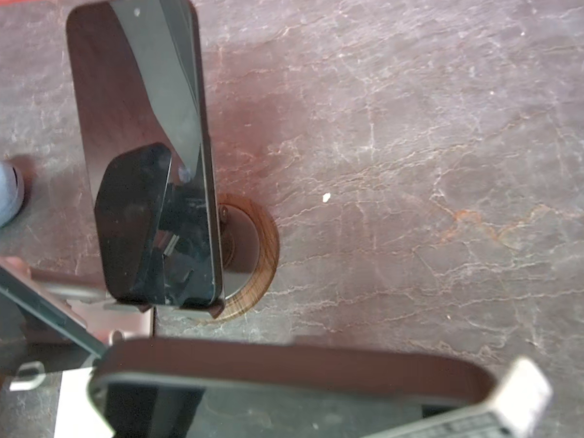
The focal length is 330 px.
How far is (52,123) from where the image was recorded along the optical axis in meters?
0.34

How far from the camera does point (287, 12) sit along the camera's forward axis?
33.5cm

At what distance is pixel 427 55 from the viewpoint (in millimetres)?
281

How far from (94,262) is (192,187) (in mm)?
159

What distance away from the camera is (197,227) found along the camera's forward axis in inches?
6.64

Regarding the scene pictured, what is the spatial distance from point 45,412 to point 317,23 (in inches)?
14.83

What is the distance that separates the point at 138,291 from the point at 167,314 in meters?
0.06

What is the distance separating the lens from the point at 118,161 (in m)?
0.17

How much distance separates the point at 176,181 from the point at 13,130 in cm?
30.7

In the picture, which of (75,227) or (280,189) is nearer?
(280,189)

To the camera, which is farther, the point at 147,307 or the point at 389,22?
the point at 389,22

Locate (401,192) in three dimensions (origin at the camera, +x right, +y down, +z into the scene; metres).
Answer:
(0.080, -0.018, 0.239)

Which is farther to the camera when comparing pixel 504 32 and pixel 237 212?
pixel 504 32

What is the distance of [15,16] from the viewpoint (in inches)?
16.91

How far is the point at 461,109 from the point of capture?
0.838 ft

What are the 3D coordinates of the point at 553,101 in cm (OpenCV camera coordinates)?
(19.3, -8.1, 24.4)

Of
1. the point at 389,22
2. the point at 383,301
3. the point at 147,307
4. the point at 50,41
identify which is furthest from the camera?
the point at 50,41

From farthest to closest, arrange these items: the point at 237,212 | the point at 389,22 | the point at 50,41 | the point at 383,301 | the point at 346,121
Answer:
the point at 50,41 → the point at 389,22 → the point at 346,121 → the point at 237,212 → the point at 383,301

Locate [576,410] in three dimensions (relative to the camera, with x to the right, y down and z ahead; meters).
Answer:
(0.153, 0.097, 0.175)

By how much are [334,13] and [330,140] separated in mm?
139

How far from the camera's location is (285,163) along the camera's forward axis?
268 millimetres

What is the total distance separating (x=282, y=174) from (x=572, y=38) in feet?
0.82

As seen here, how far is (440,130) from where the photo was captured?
0.828 feet
